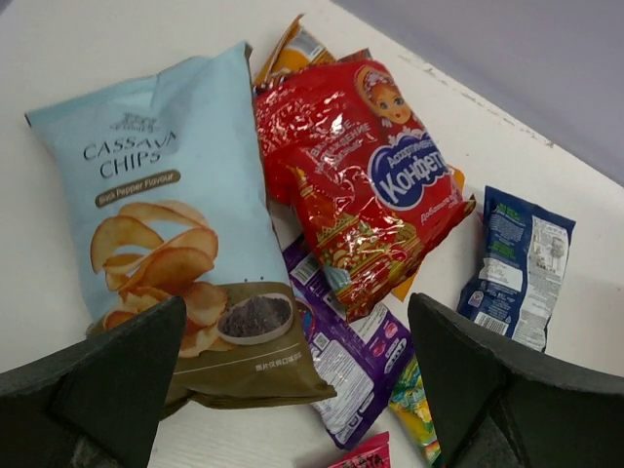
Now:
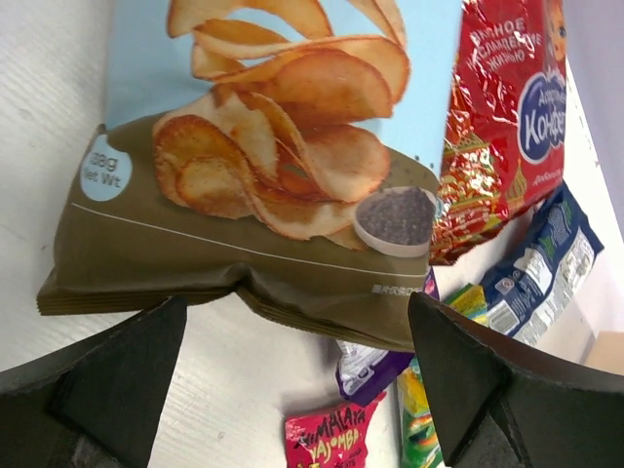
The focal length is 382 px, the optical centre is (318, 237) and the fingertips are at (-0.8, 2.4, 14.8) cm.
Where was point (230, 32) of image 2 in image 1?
[118, 261]
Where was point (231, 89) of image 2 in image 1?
[126, 291]
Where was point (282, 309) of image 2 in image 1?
[222, 399]
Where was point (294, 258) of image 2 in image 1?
[198, 368]
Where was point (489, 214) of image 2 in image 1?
[390, 261]
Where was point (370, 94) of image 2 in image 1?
[195, 261]
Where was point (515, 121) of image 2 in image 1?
[372, 190]
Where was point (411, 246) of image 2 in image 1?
[269, 332]
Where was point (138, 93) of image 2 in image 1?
[93, 306]
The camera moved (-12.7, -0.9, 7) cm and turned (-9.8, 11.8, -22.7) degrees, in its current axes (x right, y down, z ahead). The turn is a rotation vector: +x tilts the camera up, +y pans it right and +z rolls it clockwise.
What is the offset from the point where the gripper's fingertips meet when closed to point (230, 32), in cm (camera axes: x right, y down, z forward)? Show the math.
In image 1: (118, 261)
Lens distortion: small
With the camera's turn undone = (118, 261) rotated by (9.8, -11.8, 22.7) degrees = (21, 85)
Disparity in x = 21 - 230 = -209 px
Pixels from centre = 21 - 318 = -297 px
Depth = (focal length * move right - pixels from centre * move ahead) / disparity = (382 * (-12.7) - (-297) * 7) / (-209) = (-4851.4 - (-2079)) / (-209) = -2772.4 / (-209) = 13.3 cm
Right of the camera = (x - centre x) * depth / focal length = (230 - 318) * 13.3 / 382 = -3.1 cm
Down from the camera = (y - centre y) * depth / focal length = (32 - 237) * 13.3 / 382 = -7.1 cm
From the fingertips = (right, down, depth) - fingertips = (-3.1, -7.1, 13.3) - (-0.8, 2.4, 14.8) = (-2.3, -9.5, -1.5) cm
If I closed now, would that point be between the fingertips? no
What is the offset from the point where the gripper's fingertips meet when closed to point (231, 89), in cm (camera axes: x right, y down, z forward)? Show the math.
In image 1: (126, 291)
Lens distortion: small
With the camera's turn undone = (126, 291) rotated by (9.8, -11.8, 22.7) degrees = (20, 123)
Disparity in x = 20 - 231 = -211 px
Pixels from centre = 20 - 318 = -298 px
Depth = (focal length * move right - pixels from centre * move ahead) / disparity = (382 * (-12.7) - (-298) * 7) / (-211) = (-4851.4 - (-2086)) / (-211) = -2765.4 / (-211) = 13.1 cm
Right of the camera = (x - centre x) * depth / focal length = (231 - 318) * 13.1 / 382 = -3.0 cm
Down from the camera = (y - centre y) * depth / focal length = (89 - 237) * 13.1 / 382 = -5.1 cm
From the fingertips = (right, down, depth) - fingertips = (-3.0, -5.1, 13.1) - (-0.8, 2.4, 14.8) = (-2.2, -7.5, -1.7) cm
If I closed now, would that point be between the fingertips? no
